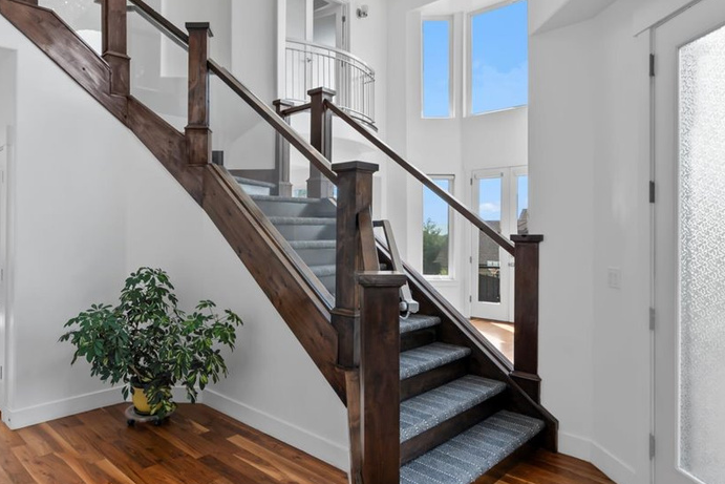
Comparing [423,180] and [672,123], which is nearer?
[672,123]

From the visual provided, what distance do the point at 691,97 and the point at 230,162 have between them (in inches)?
103

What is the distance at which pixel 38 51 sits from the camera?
311 cm

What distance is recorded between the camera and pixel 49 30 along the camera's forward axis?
317 centimetres

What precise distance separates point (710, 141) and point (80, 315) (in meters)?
3.42

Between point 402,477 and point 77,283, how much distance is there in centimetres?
254

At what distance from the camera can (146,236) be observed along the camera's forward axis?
3.58 metres

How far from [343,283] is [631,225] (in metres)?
1.47

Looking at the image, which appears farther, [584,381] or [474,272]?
[474,272]

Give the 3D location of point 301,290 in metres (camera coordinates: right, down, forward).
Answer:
(-0.35, 0.27, 2.73)

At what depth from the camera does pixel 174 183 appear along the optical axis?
3430mm

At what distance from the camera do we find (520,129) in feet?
24.3

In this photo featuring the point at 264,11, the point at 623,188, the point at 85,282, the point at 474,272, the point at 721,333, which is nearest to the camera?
the point at 721,333

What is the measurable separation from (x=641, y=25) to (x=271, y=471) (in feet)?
9.49

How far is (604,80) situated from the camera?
2.85 metres

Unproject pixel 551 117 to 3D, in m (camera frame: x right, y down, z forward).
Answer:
(1.09, -0.74, 3.06)

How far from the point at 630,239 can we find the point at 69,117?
356 cm

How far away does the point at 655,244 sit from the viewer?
8.28 feet

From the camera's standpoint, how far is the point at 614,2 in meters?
2.75

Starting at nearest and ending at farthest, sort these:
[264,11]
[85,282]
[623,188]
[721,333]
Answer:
1. [721,333]
2. [623,188]
3. [85,282]
4. [264,11]

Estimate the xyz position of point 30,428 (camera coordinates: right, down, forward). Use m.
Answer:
(-2.15, 1.21, 2.99)

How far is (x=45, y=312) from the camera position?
314 cm

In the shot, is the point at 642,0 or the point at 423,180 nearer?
the point at 642,0
